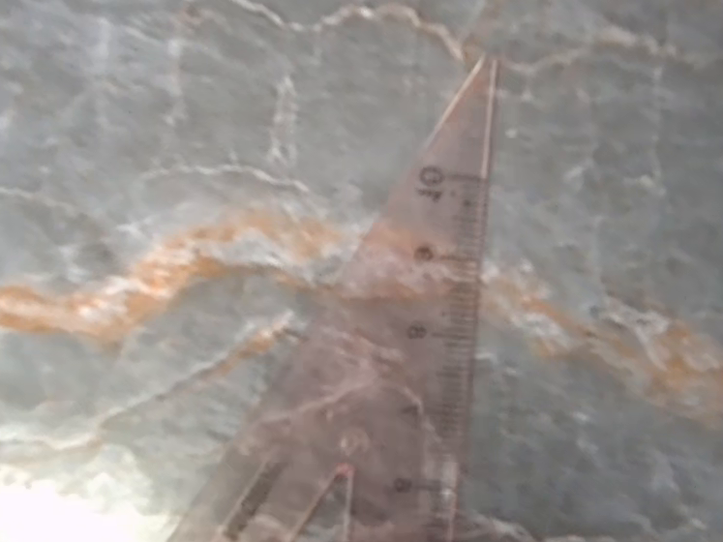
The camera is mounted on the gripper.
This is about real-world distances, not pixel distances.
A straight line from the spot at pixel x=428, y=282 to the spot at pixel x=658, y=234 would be 0.033 metres long.
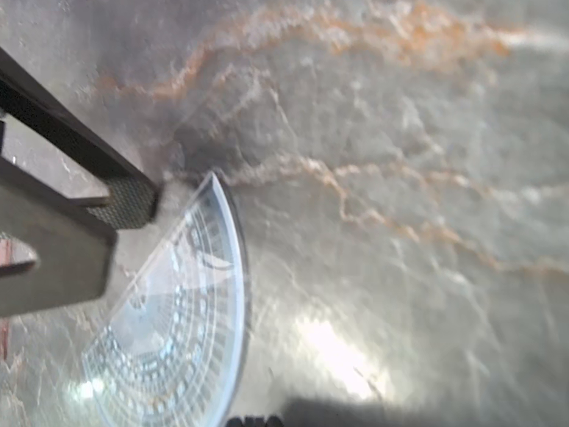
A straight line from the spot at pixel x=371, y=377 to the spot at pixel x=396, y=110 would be 0.051 metres long.
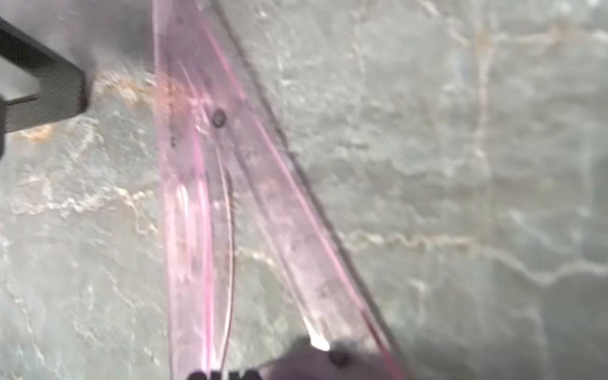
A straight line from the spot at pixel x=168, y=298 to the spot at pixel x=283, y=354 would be 0.039 metres long.
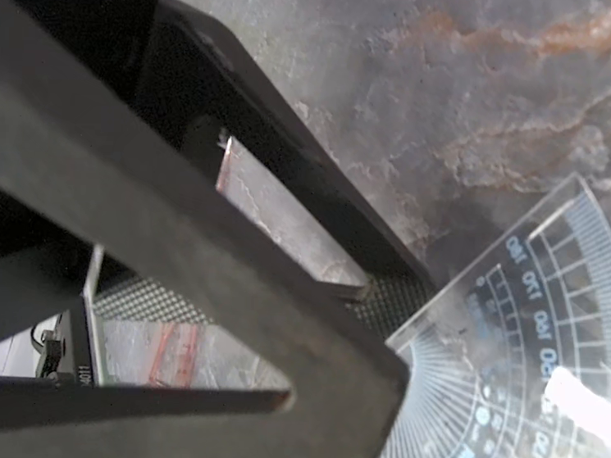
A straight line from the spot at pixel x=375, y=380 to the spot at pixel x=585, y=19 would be 0.079 metres long.
